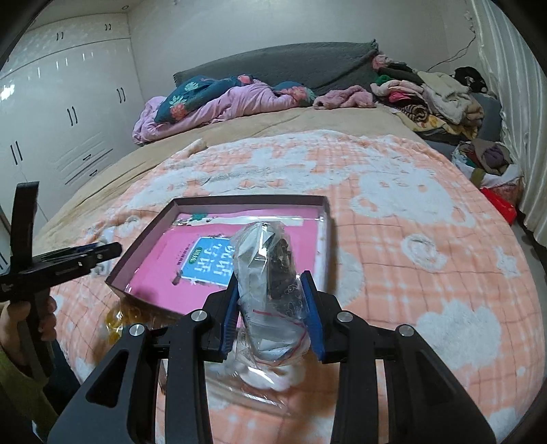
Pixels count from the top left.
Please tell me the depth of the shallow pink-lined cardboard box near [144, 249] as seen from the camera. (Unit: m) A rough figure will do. ~0.32 m.
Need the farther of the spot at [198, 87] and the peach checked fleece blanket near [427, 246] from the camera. The spot at [198, 87].
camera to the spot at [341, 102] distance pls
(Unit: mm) ~1179 mm.
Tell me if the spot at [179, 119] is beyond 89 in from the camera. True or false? False.
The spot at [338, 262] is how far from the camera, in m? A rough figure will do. ~0.26 m.
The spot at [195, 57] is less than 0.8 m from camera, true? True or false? False.
